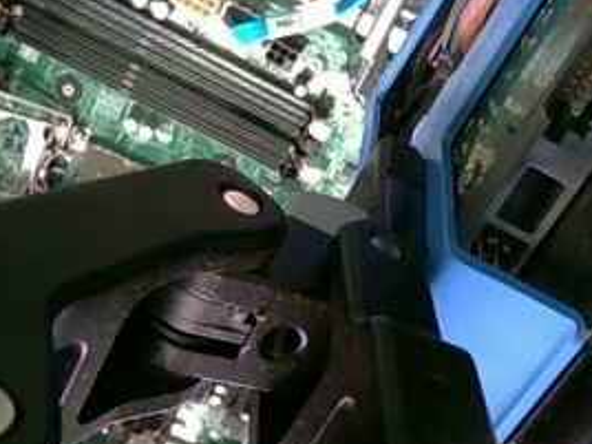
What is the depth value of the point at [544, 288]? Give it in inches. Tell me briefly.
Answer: The point at [544, 288] sits about 5.3 inches away.
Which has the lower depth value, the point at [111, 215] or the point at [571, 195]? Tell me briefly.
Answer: That's the point at [111, 215].
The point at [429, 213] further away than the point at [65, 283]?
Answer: yes
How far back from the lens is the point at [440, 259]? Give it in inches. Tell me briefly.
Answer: I'd estimate 4.9 inches.
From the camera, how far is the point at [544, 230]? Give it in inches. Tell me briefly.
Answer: 5.2 inches or so.
